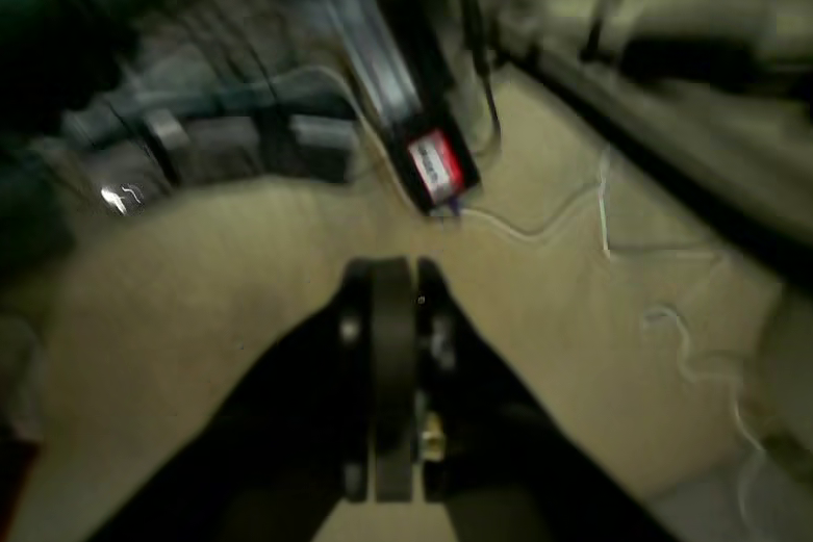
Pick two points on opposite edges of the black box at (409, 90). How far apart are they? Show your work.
True size ≈ 10.8 cm
Opposite edges: (374, 104), (451, 74)
Apparent size = √((451 - 374)² + (104 - 74)²) = 83 px
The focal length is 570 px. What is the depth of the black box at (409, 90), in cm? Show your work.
Depth = focal length × true size / apparent size = 570 × 10.8 / 83 = 74.2 cm
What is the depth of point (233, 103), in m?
0.738
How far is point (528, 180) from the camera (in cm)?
95.1
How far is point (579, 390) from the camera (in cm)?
121.3
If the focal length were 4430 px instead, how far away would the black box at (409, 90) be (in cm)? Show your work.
Depth = focal length × true size / apparent size = 4430 × 10.8 / 83 = 576.4 cm
